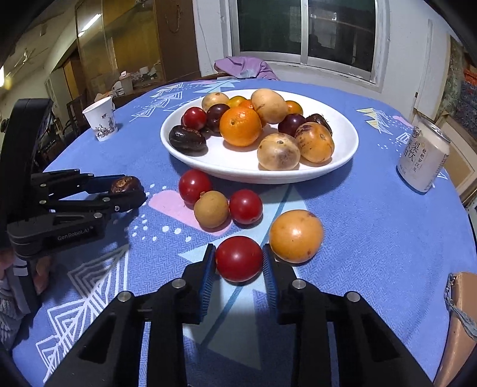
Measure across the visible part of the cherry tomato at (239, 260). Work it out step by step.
Actual span: about 3.1 cm
Edges: (239, 235), (239, 283)
Span in pixels = 283 - 235 = 48 px
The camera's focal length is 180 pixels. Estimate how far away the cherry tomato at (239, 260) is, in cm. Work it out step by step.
Distance from the camera = focal length * actual span / span in pixels = 180 * 3.1 / 48 = 11.6 cm
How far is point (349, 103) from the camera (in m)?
0.349
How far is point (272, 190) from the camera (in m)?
0.174
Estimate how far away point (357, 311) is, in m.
0.054
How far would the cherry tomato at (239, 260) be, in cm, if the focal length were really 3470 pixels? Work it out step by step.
Distance from the camera = focal length * actual span / span in pixels = 3470 * 3.1 / 48 = 224.1 cm
